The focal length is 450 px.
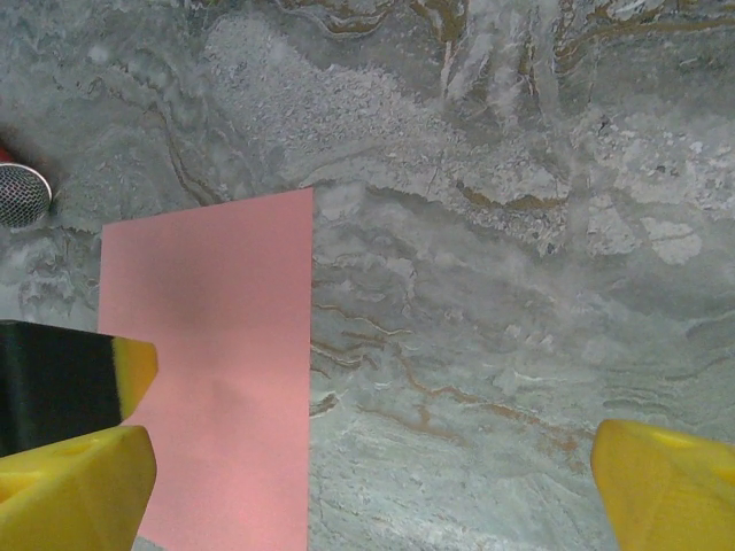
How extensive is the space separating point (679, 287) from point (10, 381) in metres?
0.218

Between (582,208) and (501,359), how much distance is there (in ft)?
0.189

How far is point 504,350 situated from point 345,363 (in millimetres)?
70

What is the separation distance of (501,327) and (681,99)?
8.9cm

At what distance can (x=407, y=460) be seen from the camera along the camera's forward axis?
0.574 feet

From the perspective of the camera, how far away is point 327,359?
0.199 metres

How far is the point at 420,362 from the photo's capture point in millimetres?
174

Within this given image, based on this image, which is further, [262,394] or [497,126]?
[262,394]

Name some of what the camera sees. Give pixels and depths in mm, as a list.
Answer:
- sheet (217, 357): 241 mm
- grey cap (21, 193): 337 mm

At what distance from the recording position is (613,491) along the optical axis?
88mm

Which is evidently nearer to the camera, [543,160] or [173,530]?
[543,160]

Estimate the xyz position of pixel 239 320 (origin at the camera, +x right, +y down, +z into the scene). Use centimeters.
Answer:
(-6.7, 2.3, 23.3)

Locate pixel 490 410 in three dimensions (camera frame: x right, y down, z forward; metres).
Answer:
(0.043, 0.047, 0.158)

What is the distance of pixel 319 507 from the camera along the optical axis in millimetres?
197

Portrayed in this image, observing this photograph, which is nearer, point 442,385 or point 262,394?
point 442,385

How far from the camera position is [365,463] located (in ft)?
0.607

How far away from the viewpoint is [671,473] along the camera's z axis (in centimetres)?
7.1

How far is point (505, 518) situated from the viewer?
0.501ft
